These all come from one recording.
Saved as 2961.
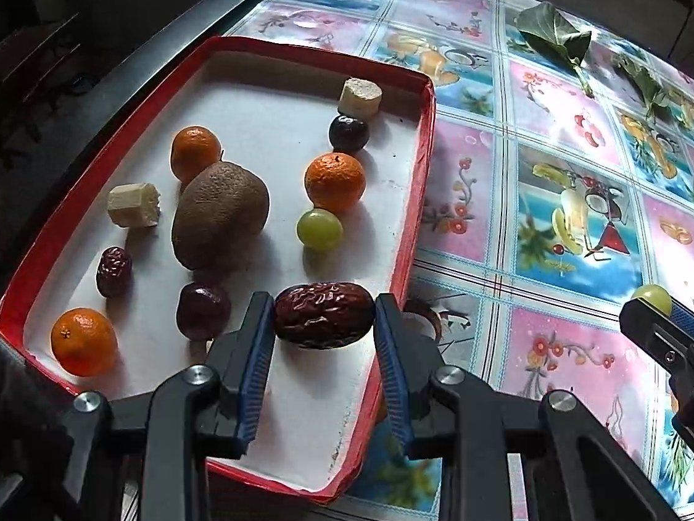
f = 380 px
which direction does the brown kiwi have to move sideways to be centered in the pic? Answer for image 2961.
right

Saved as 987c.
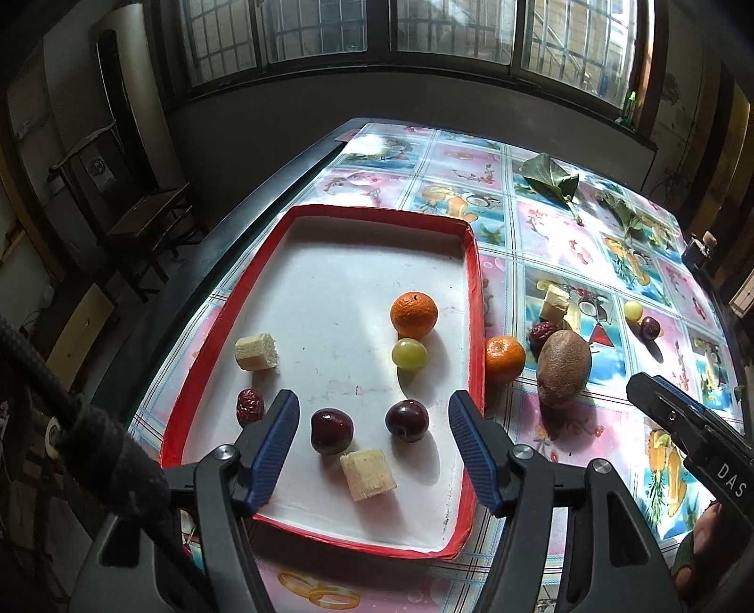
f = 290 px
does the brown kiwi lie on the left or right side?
right

